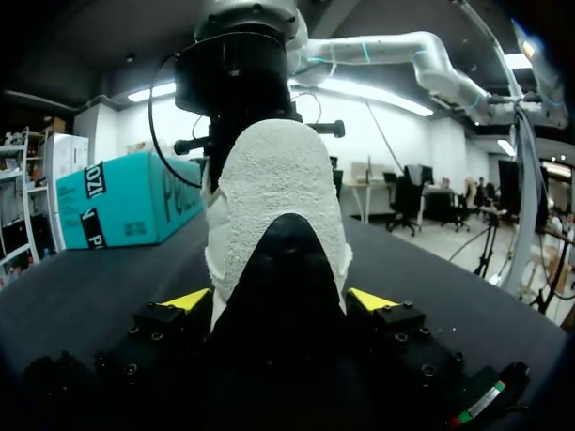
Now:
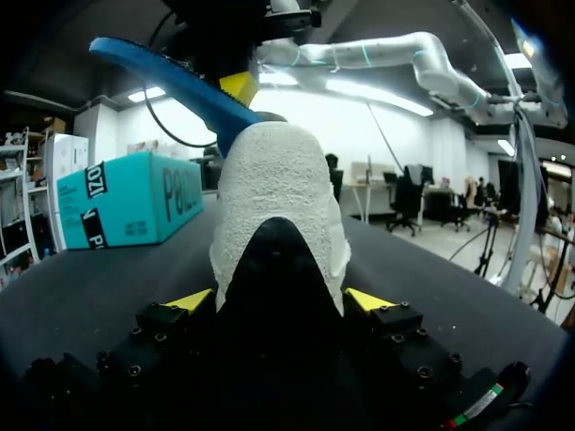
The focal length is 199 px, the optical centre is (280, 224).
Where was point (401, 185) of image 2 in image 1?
[401, 185]
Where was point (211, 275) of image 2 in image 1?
[207, 277]
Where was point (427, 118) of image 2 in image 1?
[426, 118]
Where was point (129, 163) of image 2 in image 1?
[128, 163]
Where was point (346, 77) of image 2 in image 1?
[345, 76]
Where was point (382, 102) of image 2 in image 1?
[382, 102]
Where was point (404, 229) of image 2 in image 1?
[404, 229]
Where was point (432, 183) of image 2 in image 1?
[432, 183]
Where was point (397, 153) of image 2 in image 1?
[397, 153]
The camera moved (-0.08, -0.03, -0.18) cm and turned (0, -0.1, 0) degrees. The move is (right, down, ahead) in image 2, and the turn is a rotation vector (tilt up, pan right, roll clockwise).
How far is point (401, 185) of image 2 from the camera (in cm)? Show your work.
In image 1: (401, 185)
Lens distortion: too large to triangulate
Depth by eye ≈ 251.5 cm
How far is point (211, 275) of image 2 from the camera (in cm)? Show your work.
In image 1: (207, 277)
Lens distortion: small
Corrected for the turn = (207, 277) rotated by (0, 0.1, 0) degrees = (207, 277)
Shift in x = 207 − 211 = -4 px, too small to triangulate
Depth by eye ≈ 19.1 cm
